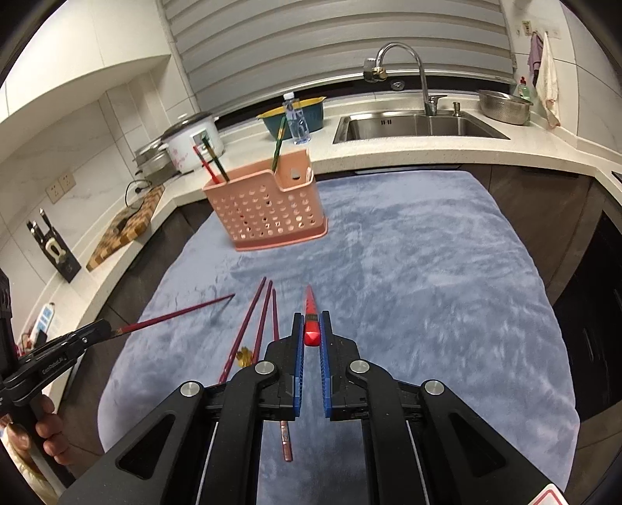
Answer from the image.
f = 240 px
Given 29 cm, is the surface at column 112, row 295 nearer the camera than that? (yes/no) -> No.
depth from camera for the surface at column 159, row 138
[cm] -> 84.4 cm.
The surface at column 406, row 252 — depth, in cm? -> 32.5 cm.
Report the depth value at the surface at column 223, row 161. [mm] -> 849 mm.
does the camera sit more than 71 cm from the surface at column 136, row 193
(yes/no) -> Yes.
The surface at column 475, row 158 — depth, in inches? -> 18.4 in.
